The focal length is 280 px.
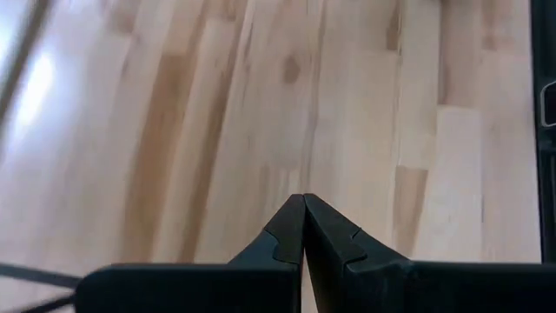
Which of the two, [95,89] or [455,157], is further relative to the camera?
[95,89]

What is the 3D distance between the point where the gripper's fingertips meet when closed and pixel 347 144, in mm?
189

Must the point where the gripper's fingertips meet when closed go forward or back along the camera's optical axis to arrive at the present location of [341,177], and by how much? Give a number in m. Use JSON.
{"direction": "forward", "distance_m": 0.170}

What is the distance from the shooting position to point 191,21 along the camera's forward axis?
1.084 feet

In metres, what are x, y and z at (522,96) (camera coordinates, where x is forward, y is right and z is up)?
(0.285, 0.249, 0.064)

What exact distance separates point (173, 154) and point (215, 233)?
0.310 feet

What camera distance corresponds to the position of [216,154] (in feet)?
0.960

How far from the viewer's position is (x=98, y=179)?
0.295 metres

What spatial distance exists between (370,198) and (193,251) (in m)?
0.180

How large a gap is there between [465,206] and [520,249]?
0.193 ft

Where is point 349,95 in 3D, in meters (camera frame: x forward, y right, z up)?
(0.297, 0.074, 0.067)

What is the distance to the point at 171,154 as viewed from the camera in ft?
0.970

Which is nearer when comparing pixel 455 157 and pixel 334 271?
pixel 334 271

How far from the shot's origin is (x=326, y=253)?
7.2 cm

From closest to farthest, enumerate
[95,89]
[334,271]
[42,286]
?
[334,271]
[42,286]
[95,89]

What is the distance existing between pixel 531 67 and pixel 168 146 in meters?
0.391

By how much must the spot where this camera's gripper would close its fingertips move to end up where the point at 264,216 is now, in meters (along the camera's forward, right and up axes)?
(0.166, -0.025, -0.038)

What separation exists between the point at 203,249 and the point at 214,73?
0.187 metres

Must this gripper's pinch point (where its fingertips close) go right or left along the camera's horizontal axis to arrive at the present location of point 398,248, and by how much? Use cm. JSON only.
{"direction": "right", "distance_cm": 10.1}

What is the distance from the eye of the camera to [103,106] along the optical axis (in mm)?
313

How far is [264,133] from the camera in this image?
29.4 cm

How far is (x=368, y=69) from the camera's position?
0.303m

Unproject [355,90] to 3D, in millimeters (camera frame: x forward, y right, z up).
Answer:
(298, 81, 72)

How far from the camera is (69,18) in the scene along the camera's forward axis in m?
0.342

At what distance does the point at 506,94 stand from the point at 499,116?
0.027 meters

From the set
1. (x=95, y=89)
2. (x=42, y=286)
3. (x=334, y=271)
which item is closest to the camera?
(x=334, y=271)
